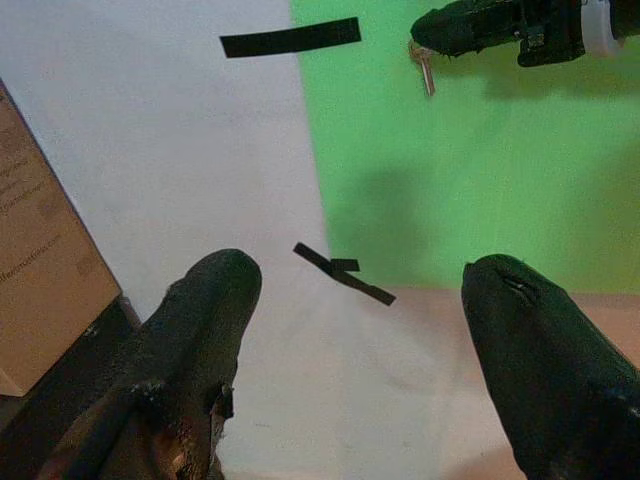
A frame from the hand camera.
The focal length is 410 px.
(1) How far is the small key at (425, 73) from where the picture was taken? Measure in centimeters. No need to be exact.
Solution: I'd say 31 centimeters.
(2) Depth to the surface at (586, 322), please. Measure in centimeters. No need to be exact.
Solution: 7 centimeters.
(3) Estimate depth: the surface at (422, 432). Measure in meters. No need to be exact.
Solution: About 0.61 meters from the camera.
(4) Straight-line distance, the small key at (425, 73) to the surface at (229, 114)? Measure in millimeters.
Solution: 175 millimeters or so.
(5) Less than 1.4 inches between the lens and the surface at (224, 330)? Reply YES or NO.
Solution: NO
